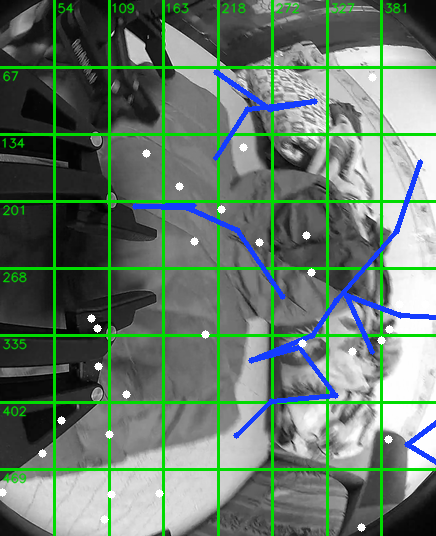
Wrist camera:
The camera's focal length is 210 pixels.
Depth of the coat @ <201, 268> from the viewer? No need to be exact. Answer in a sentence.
The z-distance from the camera to the coat @ <201, 268> is 19 cm.
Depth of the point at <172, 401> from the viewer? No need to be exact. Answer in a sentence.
The estimated depth of the point at <172, 401> from the camera is 16 cm.
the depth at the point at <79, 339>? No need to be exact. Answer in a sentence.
The z-distance from the camera to the point at <79, 339> is 6 cm.
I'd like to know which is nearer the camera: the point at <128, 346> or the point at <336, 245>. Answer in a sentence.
Of the two, the point at <128, 346> and the point at <336, 245>, the one nearest the camera is the point at <128, 346>.
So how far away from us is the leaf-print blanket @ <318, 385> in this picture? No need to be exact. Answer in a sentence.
The camera's distance to the leaf-print blanket @ <318, 385> comes out to 33 cm.
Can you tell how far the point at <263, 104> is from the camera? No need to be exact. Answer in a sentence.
Seen from the camera, the point at <263, 104> lies at a depth of 46 cm.
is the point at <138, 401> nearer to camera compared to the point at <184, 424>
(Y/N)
Y
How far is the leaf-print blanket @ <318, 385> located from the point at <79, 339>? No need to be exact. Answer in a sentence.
The actual distance between the leaf-print blanket @ <318, 385> and the point at <79, 339> is close to 45 cm.
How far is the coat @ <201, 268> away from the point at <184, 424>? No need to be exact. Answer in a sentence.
The distance separating the coat @ <201, 268> and the point at <184, 424> is roughly 16 cm.
